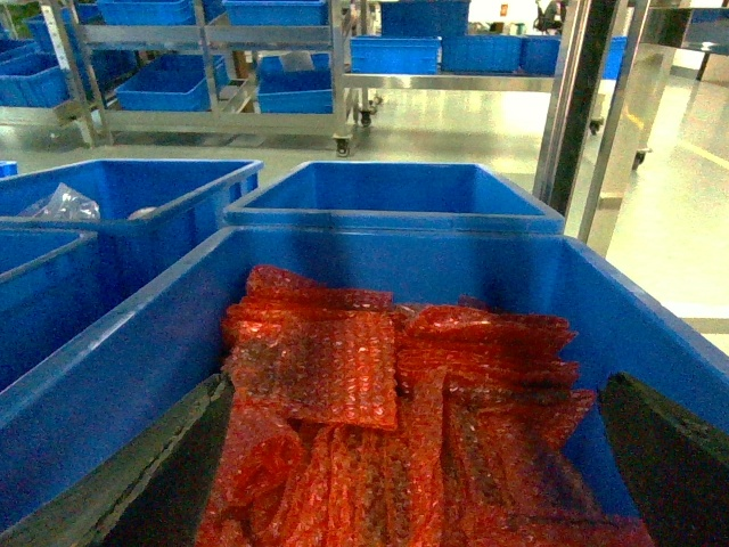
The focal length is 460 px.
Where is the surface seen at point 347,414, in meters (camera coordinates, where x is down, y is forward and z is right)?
(0.087, 0.308, -0.016)

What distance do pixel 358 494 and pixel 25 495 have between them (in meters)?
0.156

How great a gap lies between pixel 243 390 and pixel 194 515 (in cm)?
25.5

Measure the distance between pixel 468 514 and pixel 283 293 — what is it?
0.253m

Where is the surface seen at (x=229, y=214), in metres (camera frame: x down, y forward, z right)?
(-0.073, 0.481, -0.150)

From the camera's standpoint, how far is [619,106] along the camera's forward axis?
2.128 ft

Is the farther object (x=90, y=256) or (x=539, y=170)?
(x=539, y=170)

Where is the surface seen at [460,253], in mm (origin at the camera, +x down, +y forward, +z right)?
(-32, 471, 91)

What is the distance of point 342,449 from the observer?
0.937ft

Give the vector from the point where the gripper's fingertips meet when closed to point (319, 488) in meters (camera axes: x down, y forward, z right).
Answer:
(0.090, 0.152, -0.038)

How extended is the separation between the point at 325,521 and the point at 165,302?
180mm

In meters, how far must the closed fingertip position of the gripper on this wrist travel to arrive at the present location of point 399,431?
0.222

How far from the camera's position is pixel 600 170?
0.701 meters

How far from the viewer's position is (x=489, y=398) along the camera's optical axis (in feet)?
1.165

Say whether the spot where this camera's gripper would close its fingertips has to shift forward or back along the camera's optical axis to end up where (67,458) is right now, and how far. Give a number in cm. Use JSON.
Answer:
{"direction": "forward", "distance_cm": 11.9}

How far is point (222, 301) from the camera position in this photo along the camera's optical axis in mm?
412

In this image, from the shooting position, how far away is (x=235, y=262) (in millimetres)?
445

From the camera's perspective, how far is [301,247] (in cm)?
47.0

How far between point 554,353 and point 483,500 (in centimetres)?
16.9

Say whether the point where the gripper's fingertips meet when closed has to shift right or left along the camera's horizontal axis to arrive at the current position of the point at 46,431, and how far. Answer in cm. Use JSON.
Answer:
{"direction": "left", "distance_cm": 15.7}

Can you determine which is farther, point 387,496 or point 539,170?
point 539,170

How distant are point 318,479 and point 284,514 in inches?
1.08

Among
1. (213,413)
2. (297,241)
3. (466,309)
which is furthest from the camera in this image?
(297,241)

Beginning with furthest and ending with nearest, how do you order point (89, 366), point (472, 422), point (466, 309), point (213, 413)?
point (466, 309) > point (472, 422) > point (89, 366) > point (213, 413)

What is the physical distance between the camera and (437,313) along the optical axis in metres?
0.391

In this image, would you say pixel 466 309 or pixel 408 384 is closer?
pixel 408 384

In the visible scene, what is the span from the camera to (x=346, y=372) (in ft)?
1.133
